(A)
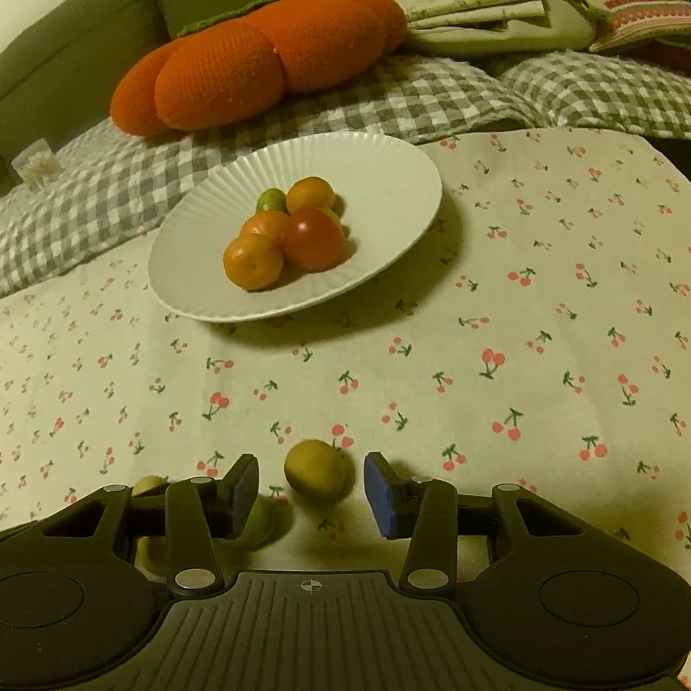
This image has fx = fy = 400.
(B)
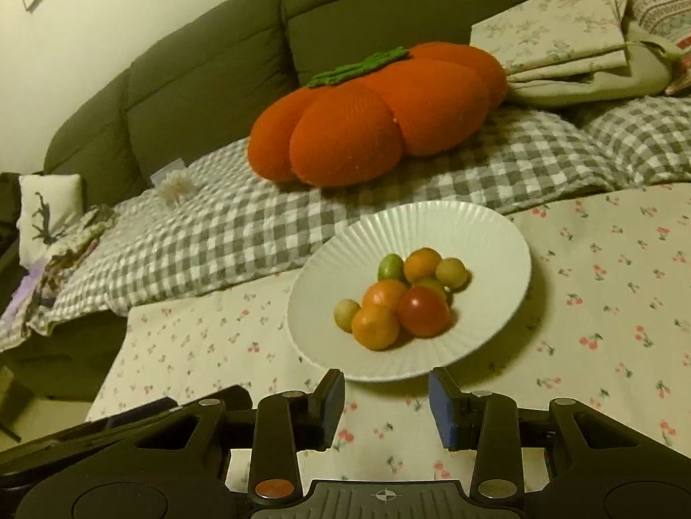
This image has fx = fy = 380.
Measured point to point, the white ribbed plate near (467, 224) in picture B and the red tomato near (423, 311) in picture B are 0.116 meters apart.
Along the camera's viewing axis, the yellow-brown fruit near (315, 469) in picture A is 0.168 meters out.
